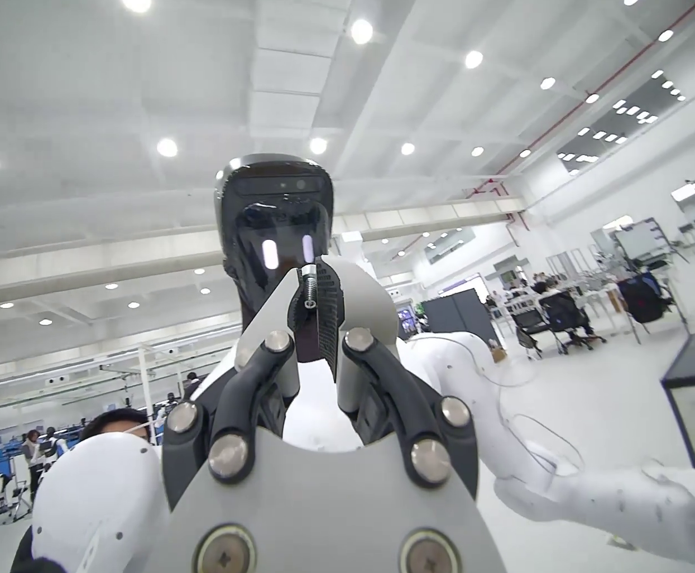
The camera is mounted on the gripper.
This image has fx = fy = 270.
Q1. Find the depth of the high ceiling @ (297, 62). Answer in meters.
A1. 2.888 m.

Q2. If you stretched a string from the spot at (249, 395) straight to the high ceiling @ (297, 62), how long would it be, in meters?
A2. Approximately 3.900 m.

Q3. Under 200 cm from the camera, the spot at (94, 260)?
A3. No.

